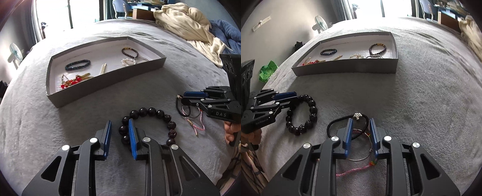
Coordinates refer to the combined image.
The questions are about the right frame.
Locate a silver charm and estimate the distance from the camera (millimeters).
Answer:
(357, 115), 132 millimeters

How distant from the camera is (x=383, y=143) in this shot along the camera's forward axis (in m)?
0.07

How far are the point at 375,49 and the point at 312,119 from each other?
0.797 feet

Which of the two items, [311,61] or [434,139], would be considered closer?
[434,139]

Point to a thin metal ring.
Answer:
(358, 160)

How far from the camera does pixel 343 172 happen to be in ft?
0.30

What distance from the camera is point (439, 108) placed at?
0.361 ft

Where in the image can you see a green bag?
[268,72]

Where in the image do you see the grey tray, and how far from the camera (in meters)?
(346,69), 0.190 meters

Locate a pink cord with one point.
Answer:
(352, 170)

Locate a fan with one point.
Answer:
(321, 22)

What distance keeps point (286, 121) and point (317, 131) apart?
92 millimetres

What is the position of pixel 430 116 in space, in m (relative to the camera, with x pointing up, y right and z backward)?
(-0.026, 0.104, -0.107)

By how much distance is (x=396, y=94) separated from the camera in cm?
14.2

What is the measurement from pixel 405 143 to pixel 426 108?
0.210 feet

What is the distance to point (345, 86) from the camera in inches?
6.83

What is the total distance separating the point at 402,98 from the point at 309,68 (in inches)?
8.69

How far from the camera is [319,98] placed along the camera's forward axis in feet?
0.55

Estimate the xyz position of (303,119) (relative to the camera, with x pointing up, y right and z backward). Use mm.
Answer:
(-39, -106, -145)

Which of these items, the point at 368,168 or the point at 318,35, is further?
the point at 318,35

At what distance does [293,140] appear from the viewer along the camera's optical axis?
12.0 centimetres

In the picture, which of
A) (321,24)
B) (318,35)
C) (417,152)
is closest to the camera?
(417,152)

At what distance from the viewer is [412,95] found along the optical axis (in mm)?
134
